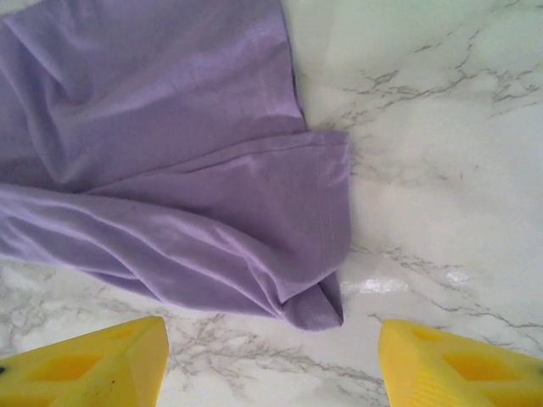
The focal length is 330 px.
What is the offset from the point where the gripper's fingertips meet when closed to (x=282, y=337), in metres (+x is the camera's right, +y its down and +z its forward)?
(0.008, 0.063, 0.158)

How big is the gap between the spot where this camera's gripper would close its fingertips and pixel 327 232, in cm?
13.6

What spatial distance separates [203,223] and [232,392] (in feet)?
0.480

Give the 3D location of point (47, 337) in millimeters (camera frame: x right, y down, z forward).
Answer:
(-207, 122, 307)

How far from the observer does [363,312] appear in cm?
23.3

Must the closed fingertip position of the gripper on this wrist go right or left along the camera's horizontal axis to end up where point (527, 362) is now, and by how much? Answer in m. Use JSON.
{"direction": "right", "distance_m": 0.051}

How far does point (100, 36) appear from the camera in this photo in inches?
9.29

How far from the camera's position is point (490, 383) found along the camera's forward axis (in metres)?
0.059

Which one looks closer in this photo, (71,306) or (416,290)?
(416,290)

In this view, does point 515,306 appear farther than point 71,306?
No

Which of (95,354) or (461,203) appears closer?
(95,354)

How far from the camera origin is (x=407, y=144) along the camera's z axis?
0.673 ft

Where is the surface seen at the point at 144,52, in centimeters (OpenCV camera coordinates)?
(-8.8, -10.7, 23.1)

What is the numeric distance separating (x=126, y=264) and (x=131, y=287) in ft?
0.098

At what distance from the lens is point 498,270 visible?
0.681 feet

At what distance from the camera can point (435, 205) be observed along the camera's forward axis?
208 mm

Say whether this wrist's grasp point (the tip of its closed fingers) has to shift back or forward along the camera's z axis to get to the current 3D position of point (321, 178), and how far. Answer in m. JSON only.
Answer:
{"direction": "forward", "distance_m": 0.127}

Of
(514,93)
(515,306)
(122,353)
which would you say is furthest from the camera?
(515,306)

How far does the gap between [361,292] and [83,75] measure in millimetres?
255

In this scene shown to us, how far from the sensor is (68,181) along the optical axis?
0.857 ft

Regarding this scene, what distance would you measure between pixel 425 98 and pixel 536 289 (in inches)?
5.38

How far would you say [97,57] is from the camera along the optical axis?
0.240m

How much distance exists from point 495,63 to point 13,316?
1.417 ft

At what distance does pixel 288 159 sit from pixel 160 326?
153 mm

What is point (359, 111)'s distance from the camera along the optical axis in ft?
0.681

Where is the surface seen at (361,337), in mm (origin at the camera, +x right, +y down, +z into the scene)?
(64, 93, 237)

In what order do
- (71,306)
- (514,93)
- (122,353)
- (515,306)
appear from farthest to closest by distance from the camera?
(71,306) → (515,306) → (514,93) → (122,353)
